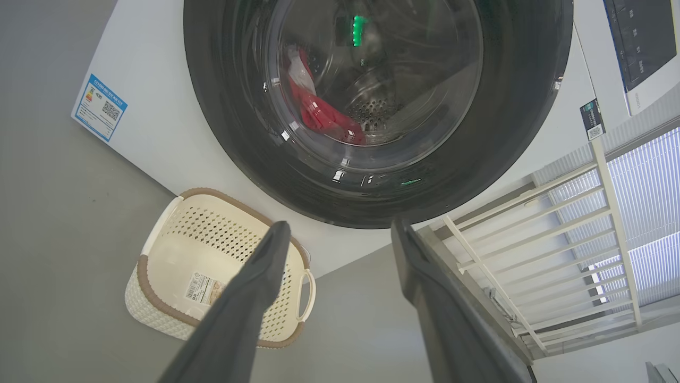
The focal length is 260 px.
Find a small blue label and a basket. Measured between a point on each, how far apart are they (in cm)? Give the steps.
Small blue label: pixel (102, 107), depth ≈ 43.4 cm
Basket: pixel (209, 230), depth ≈ 54.5 cm
Gap in the image plane ≈ 26.5 cm
Depth gap = 54.5 − 43.4 = 11.1 cm
Total distance = √(gap in the image plane² + depth gap²) = √(26.5² + 11.1²) = 28.7 cm
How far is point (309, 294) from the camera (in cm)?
51.8
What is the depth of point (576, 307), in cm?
203.6
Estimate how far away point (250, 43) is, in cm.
34.6
